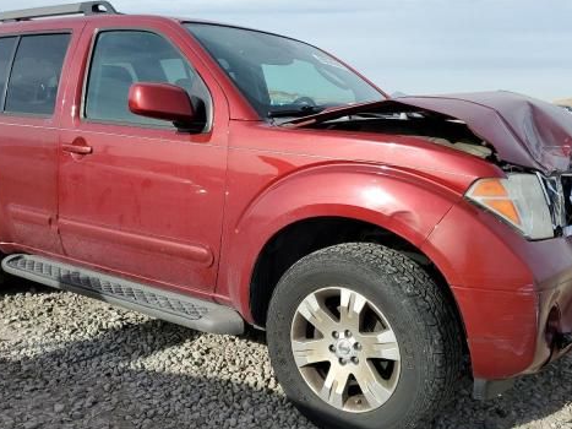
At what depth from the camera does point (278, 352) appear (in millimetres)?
3022

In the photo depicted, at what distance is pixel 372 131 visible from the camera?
3.16 m

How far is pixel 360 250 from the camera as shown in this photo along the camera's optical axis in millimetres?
2807

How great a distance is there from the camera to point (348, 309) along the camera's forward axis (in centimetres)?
281

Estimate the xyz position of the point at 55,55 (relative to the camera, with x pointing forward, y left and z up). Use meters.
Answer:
(4.02, 1.40, 0.96)

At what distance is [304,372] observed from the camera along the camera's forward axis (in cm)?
297

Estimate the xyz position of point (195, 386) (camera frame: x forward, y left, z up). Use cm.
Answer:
(336, 45, -86)

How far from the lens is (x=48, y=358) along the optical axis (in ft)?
12.0

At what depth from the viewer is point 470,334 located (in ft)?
8.53

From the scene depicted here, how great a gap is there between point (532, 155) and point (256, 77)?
1458 mm

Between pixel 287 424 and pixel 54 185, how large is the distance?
1956mm

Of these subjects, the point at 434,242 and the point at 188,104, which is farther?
the point at 188,104

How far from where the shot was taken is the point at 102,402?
317 centimetres

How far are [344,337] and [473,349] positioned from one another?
20.8 inches

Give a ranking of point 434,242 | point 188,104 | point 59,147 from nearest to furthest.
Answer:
1. point 434,242
2. point 188,104
3. point 59,147

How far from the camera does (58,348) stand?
378cm

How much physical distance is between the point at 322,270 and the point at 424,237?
1.52ft

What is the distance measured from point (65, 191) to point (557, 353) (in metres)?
2.69

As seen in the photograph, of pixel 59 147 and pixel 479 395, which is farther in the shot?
pixel 59 147

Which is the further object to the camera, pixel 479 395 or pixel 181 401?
pixel 181 401

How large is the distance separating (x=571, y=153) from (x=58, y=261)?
116 inches

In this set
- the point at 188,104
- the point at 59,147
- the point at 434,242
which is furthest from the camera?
the point at 59,147

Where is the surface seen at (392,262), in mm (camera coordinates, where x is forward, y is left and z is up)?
(2710, -425, -193)
